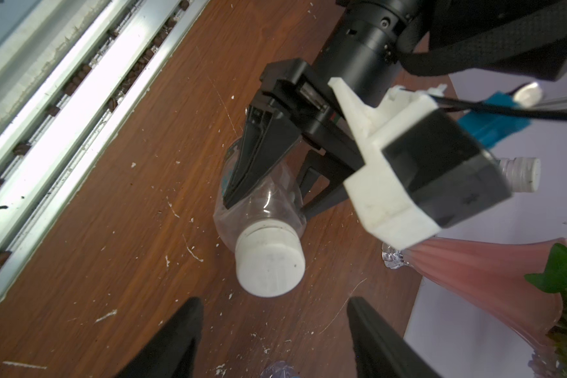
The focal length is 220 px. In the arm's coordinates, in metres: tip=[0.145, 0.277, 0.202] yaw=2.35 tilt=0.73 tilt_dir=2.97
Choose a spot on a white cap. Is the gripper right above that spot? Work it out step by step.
White cap: pixel (267, 251)
Going straight down, the gripper lands at: (232, 277)
Offset right in the image ≈ 0.015 m
Offset up in the image ≈ 0.014 m
Image right, in the arm's axes = (cos(yaw), sin(yaw)) = (cos(2.35), sin(2.35)) = (-0.703, 0.711)
Image up, in the arm's axes = (-sin(yaw), cos(yaw)) = (-0.711, -0.703)
Move = offset right · image right + offset up · image up = 0.015 · (-0.703, 0.711) + 0.014 · (-0.711, -0.703) = (-0.020, 0.001) m
Target = tip + move = (0.145, 0.277) + (-0.020, 0.001) = (0.125, 0.278) m
Distance to move = √((-0.020)² + 0.001²) = 0.02002 m
Lined up (within 0.02 m)? 0.02002 ≥ 0.02, so no
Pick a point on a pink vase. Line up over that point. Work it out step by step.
Pink vase: pixel (479, 270)
Going straight down, the gripper lands at: (232, 277)
Offset right in the image ≈ 0.387 m
Offset up in the image ≈ -0.080 m, after correcting for the viewing angle (in raw pixels, the point is above the landing spot)
Image right, in the arm's axes = (cos(yaw), sin(yaw)) = (cos(2.35), sin(2.35)) = (-0.703, 0.711)
Image up, in the arm's axes = (-sin(yaw), cos(yaw)) = (-0.711, -0.703)
Move = offset right · image right + offset up · image up = 0.387 · (-0.703, 0.711) + (-0.080) · (-0.711, -0.703) = (-0.215, 0.331) m
Target = tip + move = (0.145, 0.277) + (-0.215, 0.331) = (-0.070, 0.608) m
Distance to move = √((-0.215)² + 0.331²) = 0.395 m
Lined up already (within 0.02 m)? 0.395 ≥ 0.02, so no
